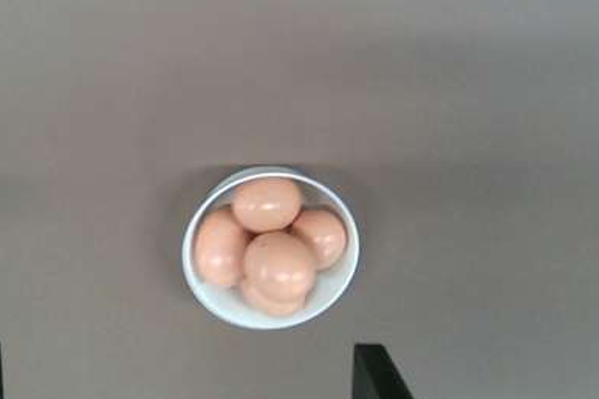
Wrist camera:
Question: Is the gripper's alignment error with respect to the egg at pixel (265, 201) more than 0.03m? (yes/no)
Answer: yes

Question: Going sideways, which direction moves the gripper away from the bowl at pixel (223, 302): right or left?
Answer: left

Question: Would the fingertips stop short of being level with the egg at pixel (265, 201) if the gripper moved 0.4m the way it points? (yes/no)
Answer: no

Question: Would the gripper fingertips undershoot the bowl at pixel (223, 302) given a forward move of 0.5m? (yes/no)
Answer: no

